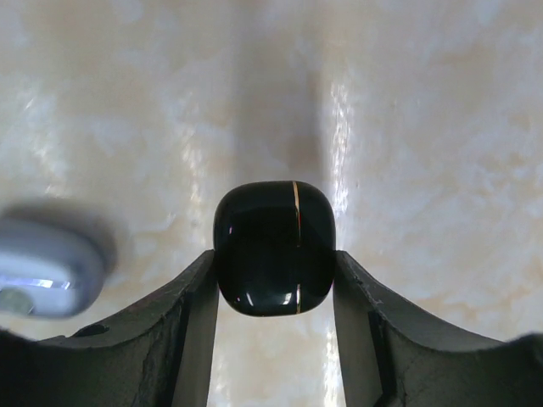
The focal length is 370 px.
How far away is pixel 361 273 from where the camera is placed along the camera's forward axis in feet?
0.374

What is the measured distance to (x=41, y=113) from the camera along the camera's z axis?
166mm

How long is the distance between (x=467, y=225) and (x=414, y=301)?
0.052m

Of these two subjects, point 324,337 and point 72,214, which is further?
point 324,337

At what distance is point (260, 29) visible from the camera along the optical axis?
153mm

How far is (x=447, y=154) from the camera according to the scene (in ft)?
0.563

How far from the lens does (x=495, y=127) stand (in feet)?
0.546

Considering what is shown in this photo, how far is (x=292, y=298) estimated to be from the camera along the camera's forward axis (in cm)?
13.2

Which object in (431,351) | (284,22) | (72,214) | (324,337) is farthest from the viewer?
(324,337)

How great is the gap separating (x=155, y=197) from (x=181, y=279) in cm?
8.1

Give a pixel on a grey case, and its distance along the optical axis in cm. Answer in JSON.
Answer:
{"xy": [28, 267], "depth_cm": 16.4}

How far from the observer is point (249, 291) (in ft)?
0.431

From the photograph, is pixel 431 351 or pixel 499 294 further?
pixel 499 294

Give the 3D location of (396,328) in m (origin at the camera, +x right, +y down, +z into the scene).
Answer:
(0.025, 0.025, 0.072)

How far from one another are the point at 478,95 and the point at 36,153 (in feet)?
0.668

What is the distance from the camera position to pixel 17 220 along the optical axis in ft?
0.574

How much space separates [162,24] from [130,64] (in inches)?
0.86

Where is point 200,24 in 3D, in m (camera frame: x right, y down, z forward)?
(-0.029, -0.074, 0.152)

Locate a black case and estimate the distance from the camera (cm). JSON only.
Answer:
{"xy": [273, 248], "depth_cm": 13.0}
